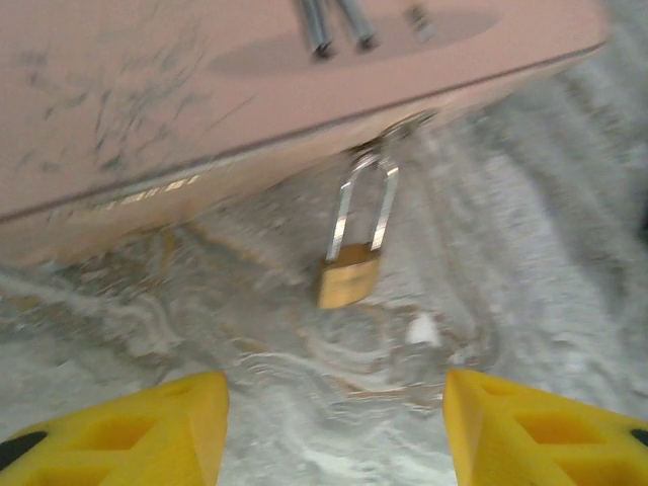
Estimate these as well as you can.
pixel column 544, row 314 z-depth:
26 centimeters
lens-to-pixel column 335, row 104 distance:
10 centimeters
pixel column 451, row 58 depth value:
12 centimeters
